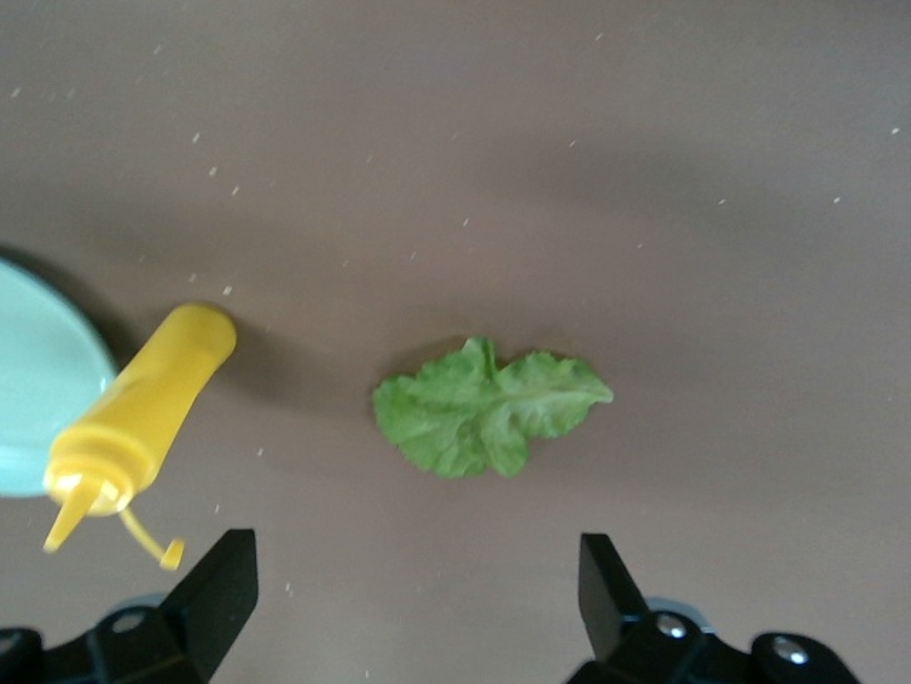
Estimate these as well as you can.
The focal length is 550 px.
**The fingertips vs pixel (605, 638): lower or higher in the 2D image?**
higher

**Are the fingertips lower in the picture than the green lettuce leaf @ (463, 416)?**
yes

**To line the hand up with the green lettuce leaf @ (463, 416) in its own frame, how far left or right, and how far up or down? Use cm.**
right by 1.6 centimeters, then down by 2.1 centimeters

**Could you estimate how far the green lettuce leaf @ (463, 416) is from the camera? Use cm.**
40.6 centimeters

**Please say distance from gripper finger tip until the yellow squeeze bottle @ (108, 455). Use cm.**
17.2 centimeters

